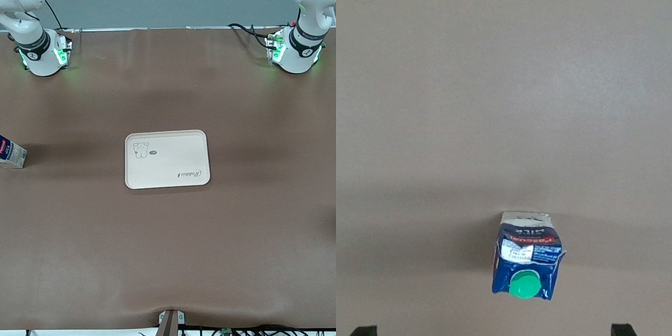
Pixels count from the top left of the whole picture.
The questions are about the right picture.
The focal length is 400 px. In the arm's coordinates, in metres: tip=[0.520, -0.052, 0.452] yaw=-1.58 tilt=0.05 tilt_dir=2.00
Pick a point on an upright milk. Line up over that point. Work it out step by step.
Upright milk: pixel (527, 268)
Where the gripper would land: (525, 185)
Gap right in the picture ≈ 0.008 m
Gap up in the picture ≈ -0.064 m
Picture right, in the arm's axes = (cos(yaw), sin(yaw)) = (cos(-1.58), sin(-1.58)) = (-0.009, -1.000)
Picture up, in the arm's axes = (-sin(yaw), cos(yaw)) = (1.000, -0.009)
Move = gap right * picture right + gap up * picture up = 0.008 * (-0.009, -1.000) + (-0.064) * (1.000, -0.009) = (-0.064, -0.007) m
Target = tip + move = (0.520, -0.052) + (-0.064, -0.007) = (0.456, -0.059) m
Distance to move = sqrt((-0.064)^2 + (-0.007)^2) = 0.064 m
Lined up already (within 0.02 m)? 0.064 >= 0.02, so no
